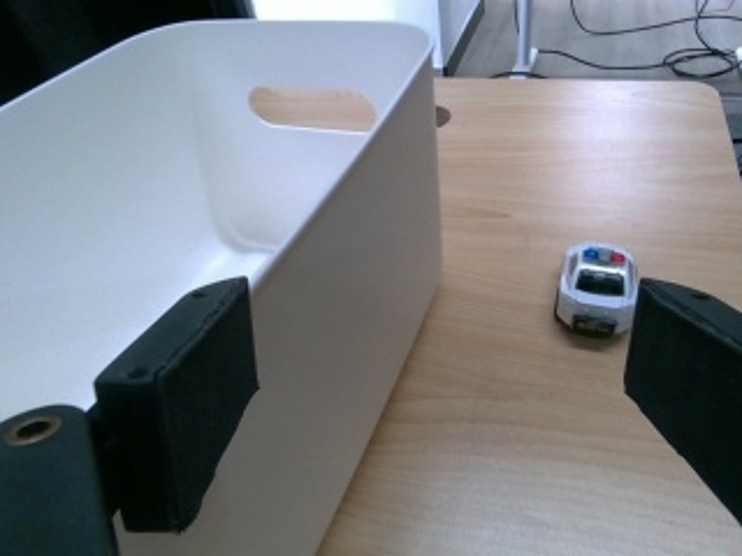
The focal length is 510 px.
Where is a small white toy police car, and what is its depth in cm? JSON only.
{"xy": [599, 276], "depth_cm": 26.4}
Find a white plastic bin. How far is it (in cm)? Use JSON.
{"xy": [121, 191], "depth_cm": 29.4}
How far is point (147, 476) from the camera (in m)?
0.065
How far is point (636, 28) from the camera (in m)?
2.029
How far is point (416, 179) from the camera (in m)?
0.230
